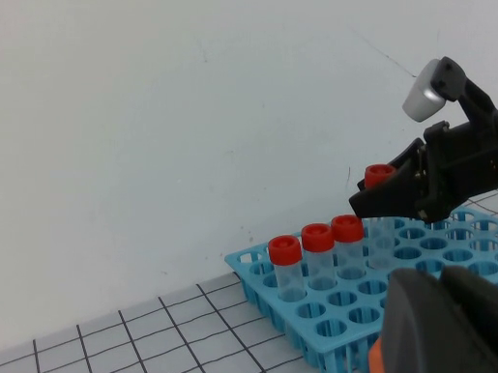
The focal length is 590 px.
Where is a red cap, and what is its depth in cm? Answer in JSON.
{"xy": [285, 248], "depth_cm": 49.9}
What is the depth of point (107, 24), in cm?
56.8
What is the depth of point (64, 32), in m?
0.56
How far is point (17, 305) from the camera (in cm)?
60.2
